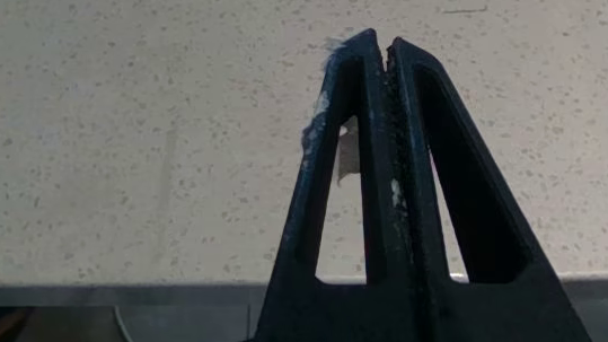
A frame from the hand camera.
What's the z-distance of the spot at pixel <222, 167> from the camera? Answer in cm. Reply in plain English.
From where the picture was taken, the spot at pixel <222, 167> is about 36.7 cm away.
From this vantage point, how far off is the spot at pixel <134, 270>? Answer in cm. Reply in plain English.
Along the camera's viewing axis, the spot at pixel <134, 270> is 34.9 cm out.
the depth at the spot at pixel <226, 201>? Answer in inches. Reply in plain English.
The spot at pixel <226, 201> lies at roughly 14.2 in from the camera.
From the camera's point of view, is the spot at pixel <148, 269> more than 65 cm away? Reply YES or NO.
NO
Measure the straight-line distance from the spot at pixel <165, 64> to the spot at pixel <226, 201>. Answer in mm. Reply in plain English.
Straight-line distance, the spot at pixel <165, 64> to the spot at pixel <226, 201>: 87 mm.
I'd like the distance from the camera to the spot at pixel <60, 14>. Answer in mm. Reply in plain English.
Looking through the camera, the spot at pixel <60, 14> is about 410 mm away.
